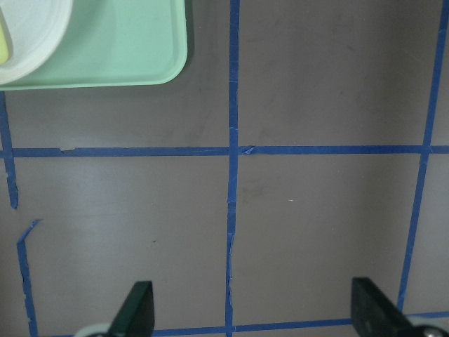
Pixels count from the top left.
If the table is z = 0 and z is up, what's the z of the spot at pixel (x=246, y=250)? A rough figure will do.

0 mm.

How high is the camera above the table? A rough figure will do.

365 mm.

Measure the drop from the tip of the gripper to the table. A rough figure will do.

226 mm.

